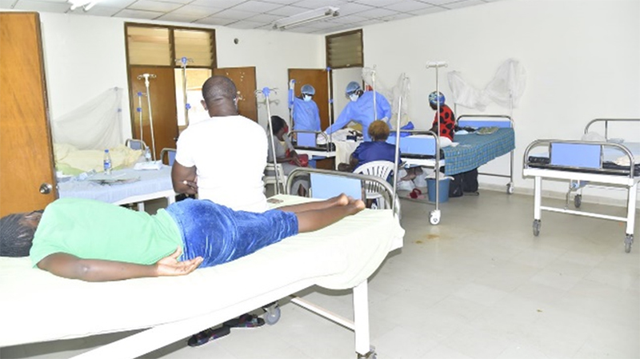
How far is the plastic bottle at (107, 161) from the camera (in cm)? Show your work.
Edge pixels: (106, 149), (107, 173)
Real span ≈ 21.2 cm
Apparent span = sqrt((107 - 106)^2 + (173 - 149)^2) = 24 px
Focal length ≈ 470 px
Distance from the camera = focal length * real span / apparent span = 470 * 21.2 / 24 = 415.2 cm
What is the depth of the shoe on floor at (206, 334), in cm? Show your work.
Edge pixels: (187, 344), (230, 327)
Real span ≈ 25.4 cm
Apparent span = sqrt((230 - 187)^2 + (344 - 327)^2) = 46 px
Distance from the camera = focal length * real span / apparent span = 470 * 25.4 / 46 = 259.5 cm
